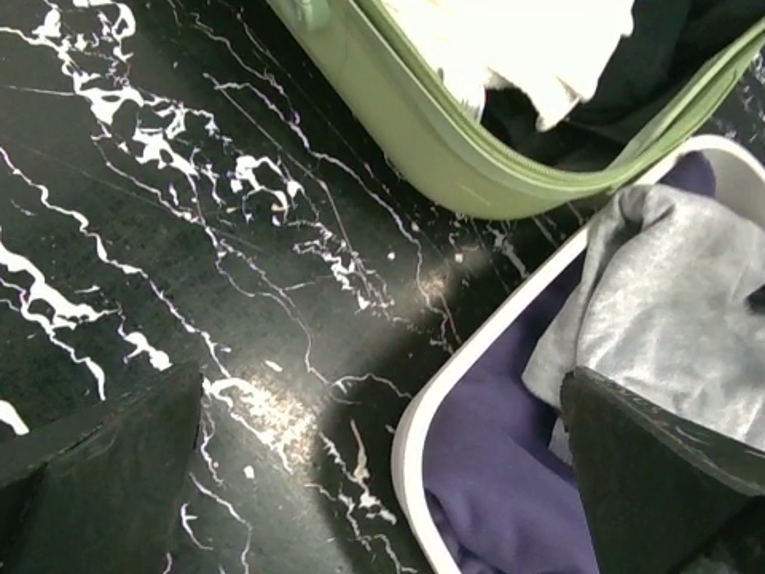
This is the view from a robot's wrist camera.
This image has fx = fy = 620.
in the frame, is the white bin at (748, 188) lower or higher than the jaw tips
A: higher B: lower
A
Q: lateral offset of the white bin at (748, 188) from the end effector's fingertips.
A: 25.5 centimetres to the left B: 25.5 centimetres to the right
B
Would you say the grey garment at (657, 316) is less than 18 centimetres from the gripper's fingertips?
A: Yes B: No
B
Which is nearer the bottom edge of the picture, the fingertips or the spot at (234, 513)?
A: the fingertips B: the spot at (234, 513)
B
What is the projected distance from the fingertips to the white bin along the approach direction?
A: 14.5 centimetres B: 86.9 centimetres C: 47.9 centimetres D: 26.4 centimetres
D
